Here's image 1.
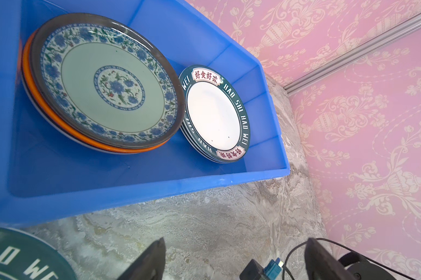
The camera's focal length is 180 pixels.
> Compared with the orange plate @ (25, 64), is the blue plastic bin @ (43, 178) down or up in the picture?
down
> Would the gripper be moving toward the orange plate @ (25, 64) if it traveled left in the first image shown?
yes
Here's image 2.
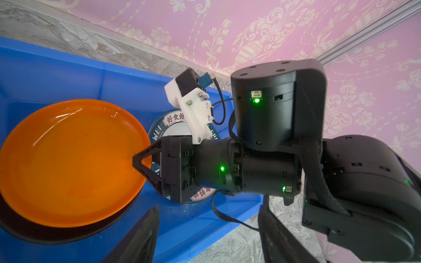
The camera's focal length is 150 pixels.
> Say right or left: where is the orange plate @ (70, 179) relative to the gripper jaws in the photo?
left
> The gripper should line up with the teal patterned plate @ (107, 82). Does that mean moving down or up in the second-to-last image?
up
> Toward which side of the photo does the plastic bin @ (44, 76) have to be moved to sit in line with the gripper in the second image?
right
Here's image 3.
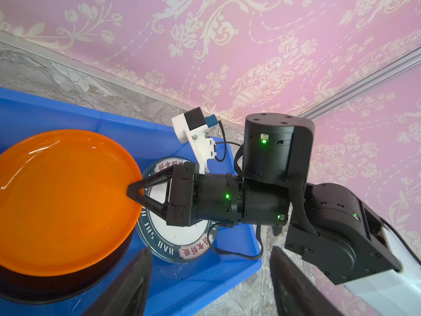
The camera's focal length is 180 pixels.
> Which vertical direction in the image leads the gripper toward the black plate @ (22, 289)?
down
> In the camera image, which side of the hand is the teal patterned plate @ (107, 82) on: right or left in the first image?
left
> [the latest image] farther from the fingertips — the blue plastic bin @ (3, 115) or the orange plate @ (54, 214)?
the blue plastic bin
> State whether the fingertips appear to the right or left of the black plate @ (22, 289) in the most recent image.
right
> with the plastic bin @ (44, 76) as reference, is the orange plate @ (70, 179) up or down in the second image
down
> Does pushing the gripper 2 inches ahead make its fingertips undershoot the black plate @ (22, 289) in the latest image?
no
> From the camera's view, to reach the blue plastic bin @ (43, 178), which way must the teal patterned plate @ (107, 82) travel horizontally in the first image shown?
left
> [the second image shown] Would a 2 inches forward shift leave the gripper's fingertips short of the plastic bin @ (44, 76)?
yes
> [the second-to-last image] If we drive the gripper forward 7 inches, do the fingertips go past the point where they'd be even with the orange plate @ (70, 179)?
yes
